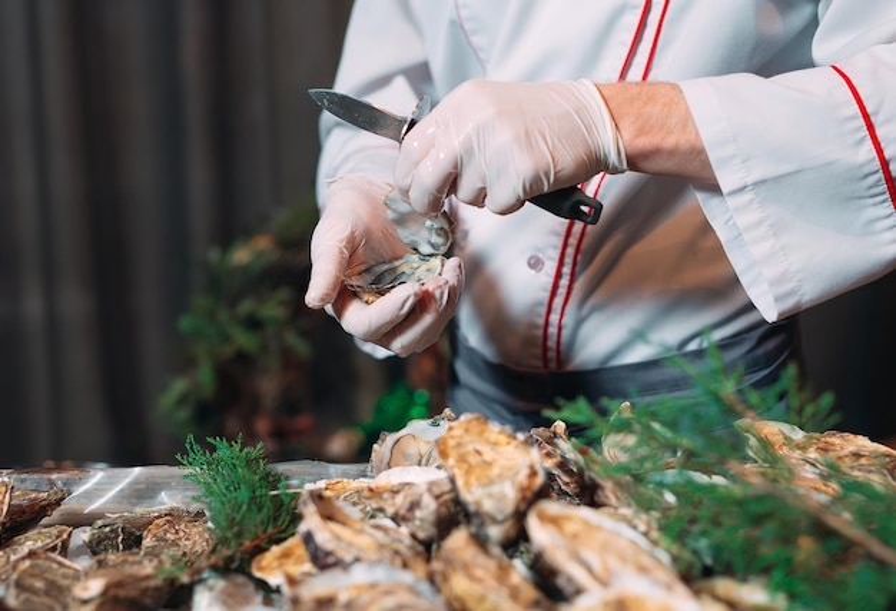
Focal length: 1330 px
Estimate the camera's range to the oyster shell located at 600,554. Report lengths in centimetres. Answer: 59.9 centimetres
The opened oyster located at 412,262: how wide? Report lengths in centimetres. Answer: 6.1 centimetres
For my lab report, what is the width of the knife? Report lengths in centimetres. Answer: 3.4 centimetres
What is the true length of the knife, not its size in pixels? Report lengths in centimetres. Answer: 20.6 centimetres
